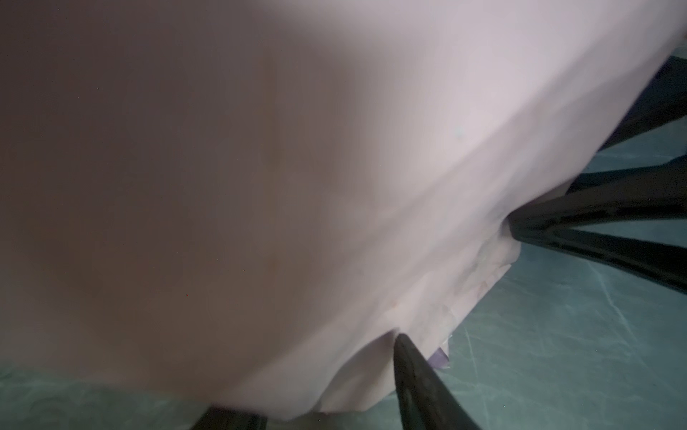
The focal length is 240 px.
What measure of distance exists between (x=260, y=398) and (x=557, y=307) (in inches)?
6.65

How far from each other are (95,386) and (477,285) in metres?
0.205

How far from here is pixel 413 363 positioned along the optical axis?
0.075m

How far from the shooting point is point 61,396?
4.80 inches

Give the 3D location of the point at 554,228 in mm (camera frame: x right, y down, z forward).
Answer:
(85, 6, 93)

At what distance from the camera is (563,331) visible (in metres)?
0.136

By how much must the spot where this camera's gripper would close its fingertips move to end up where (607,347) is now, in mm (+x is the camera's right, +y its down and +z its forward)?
(150, 19, 38)

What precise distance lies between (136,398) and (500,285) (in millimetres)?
209

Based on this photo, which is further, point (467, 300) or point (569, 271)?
point (569, 271)

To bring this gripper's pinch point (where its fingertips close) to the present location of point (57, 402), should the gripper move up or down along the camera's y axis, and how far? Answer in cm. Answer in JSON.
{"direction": "down", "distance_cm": 3.9}

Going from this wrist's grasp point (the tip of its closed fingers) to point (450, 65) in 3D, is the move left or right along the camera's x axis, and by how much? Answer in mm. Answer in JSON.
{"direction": "right", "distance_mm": 22}

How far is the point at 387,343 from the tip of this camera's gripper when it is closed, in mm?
25

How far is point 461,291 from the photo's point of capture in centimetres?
12.2

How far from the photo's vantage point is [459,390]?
0.122 m

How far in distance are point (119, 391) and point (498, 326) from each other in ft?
0.675

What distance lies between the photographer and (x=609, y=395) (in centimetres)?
12.1

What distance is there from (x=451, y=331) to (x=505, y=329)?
3.5cm

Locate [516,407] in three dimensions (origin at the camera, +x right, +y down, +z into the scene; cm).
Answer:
(9.0, 9.1, 11.9)

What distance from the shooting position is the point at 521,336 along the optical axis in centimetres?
13.5

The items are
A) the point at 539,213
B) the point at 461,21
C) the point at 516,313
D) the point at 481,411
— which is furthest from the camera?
the point at 516,313

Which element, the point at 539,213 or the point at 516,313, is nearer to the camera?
the point at 539,213

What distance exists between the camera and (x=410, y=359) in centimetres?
7.8

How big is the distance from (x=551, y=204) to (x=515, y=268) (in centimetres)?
8.6

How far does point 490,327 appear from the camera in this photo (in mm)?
137

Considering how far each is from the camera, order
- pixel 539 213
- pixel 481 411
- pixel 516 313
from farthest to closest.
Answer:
pixel 516 313 → pixel 481 411 → pixel 539 213

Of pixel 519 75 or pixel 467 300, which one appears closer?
pixel 519 75

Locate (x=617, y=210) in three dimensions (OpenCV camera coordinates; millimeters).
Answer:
(89, 0, 76)
